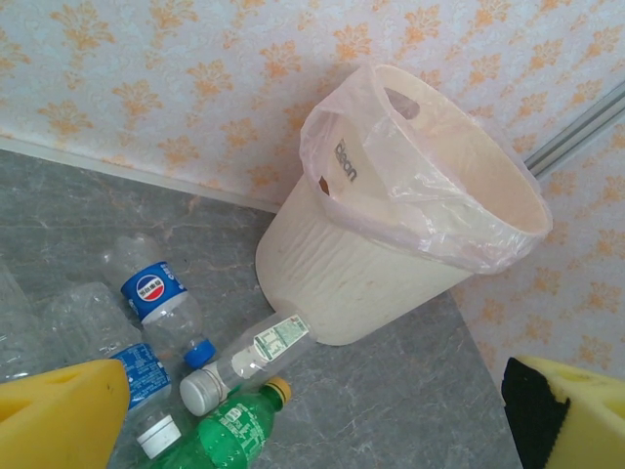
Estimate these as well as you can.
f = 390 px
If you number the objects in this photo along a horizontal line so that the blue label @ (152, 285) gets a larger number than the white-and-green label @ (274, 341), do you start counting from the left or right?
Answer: right
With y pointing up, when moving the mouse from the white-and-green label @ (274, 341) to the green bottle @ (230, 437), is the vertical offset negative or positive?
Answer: negative
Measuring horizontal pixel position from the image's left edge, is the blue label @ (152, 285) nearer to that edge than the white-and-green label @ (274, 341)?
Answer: yes
